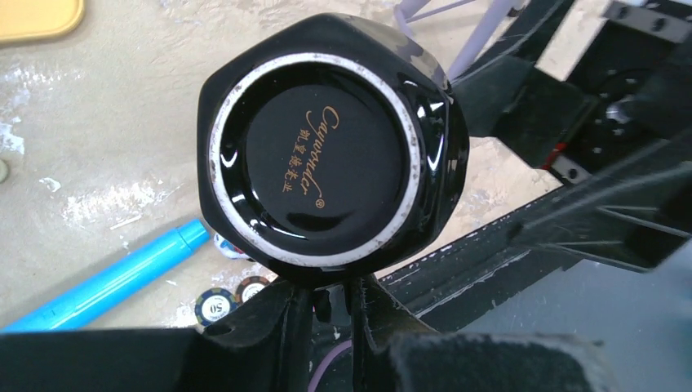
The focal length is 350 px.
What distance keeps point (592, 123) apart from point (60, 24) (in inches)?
16.20

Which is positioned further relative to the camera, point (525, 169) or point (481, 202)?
point (525, 169)

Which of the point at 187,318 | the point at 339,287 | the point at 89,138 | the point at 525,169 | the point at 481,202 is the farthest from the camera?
the point at 525,169

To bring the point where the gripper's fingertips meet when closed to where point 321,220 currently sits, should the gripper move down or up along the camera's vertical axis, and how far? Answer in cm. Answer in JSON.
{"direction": "up", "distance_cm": 1.9}

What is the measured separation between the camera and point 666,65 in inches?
6.21

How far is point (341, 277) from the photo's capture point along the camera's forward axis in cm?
8.5

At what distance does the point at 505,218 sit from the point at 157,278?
442mm

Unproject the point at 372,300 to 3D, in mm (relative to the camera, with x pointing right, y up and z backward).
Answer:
(5, -26, -89)

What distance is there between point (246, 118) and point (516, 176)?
50.9 cm

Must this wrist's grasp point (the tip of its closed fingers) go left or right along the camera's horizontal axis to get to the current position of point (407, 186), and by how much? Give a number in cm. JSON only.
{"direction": "right", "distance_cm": 2.0}

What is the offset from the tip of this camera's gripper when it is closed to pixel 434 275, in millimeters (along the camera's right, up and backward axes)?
(115, -74, -304)

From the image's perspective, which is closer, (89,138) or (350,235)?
(350,235)

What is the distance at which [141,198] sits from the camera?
1.066ft

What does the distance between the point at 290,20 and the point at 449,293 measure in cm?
38.1

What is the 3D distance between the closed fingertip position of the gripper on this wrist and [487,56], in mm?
146

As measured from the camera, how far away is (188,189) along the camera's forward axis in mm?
341

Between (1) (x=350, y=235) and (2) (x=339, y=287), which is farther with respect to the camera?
(2) (x=339, y=287)

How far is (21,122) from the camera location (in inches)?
11.42

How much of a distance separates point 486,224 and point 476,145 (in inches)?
4.37

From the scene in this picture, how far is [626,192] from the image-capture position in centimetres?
13.6

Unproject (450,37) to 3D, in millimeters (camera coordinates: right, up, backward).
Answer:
(130, 214, -462)

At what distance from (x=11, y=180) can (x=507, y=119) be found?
391 mm

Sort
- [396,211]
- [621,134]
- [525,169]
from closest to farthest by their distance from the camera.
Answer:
[396,211] < [621,134] < [525,169]

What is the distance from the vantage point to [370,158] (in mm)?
77

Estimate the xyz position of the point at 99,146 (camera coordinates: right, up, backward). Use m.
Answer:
(-0.227, 0.047, -0.311)

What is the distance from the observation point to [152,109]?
32.8 centimetres

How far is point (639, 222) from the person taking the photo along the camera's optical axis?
14.5 cm
